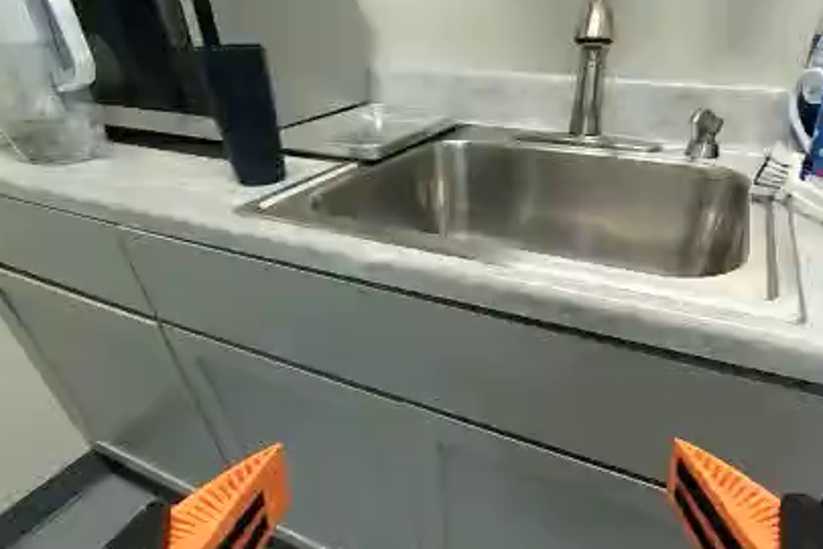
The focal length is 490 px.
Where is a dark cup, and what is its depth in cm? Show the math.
Pixel: (236, 72)
Opposite edges: (215, 120), (273, 107)
Apparent size = sqrt((273 - 215)**2 + (120 - 107)**2) = 59 px
Actual size ~ 7.4 cm
Distance = focal length * actual size / apparent size = 490 * 7.4 / 59 = 61.5 cm
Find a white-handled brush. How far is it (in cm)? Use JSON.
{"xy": [777, 175], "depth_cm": 56.4}
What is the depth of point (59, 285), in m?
0.852
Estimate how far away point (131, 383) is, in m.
0.921
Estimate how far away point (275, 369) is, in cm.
69.1
